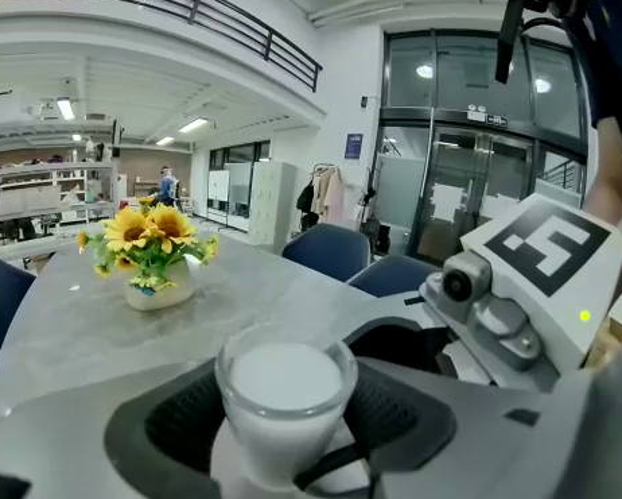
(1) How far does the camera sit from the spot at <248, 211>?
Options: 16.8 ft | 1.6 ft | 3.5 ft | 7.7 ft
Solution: 16.8 ft
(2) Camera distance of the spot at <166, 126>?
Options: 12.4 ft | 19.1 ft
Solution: 12.4 ft
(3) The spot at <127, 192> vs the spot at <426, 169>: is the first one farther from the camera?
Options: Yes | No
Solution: Yes
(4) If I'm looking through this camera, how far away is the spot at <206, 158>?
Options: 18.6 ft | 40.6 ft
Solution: 18.6 ft
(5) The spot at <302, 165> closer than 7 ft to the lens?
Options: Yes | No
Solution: No
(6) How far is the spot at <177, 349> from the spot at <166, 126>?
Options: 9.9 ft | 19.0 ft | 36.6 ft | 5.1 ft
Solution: 19.0 ft
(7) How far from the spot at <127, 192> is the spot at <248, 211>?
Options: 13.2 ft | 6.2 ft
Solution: 13.2 ft
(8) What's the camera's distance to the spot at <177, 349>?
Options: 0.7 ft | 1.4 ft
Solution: 0.7 ft
